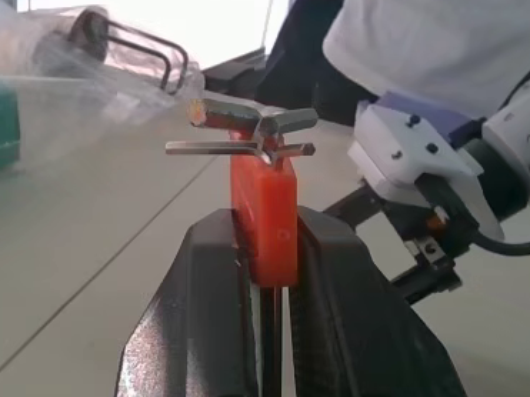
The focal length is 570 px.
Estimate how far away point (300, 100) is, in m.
0.830
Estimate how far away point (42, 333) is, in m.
0.330
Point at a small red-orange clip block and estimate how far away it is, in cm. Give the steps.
Pixel: (263, 192)
Endpoints: (263, 162), (265, 285)
Size in pixels = sqrt((265 - 263)^2 + (285 - 162)^2) = 123 px
Actual size ≈ 1.8 cm
Distance from the camera = focal length * actual size / size in pixels = 570 * 1.8 / 123 = 8.3 cm
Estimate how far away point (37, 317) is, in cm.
34.2
